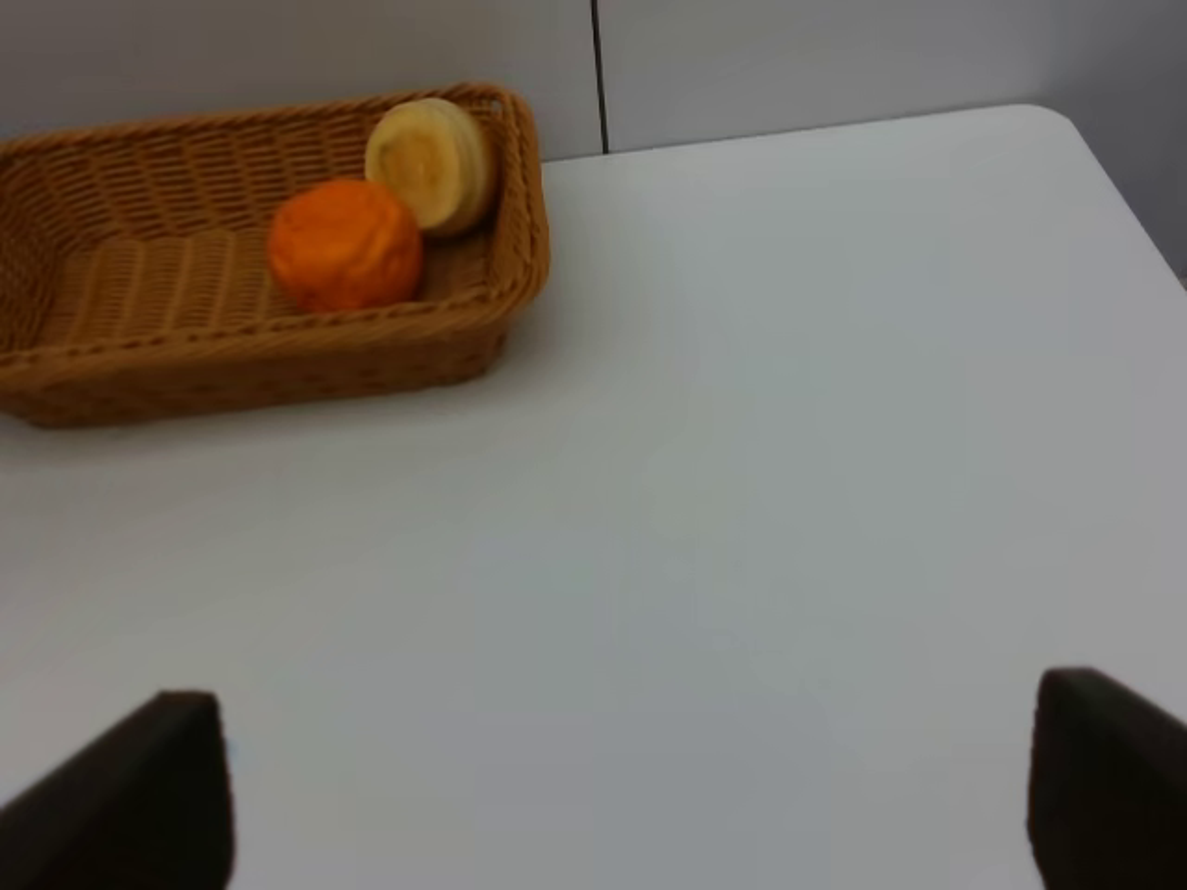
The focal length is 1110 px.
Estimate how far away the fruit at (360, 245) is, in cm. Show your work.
Physical size ≈ 7.3 cm
Opposite edges: (268, 245), (421, 245)
Size in the image = 421 − 268 = 153 px
Depth = focal length × physical size / size in the image = 1110 × 7.3 / 153 = 53.0 cm
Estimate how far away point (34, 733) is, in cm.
42.8
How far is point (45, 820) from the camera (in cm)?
9.1
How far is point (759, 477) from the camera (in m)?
0.491
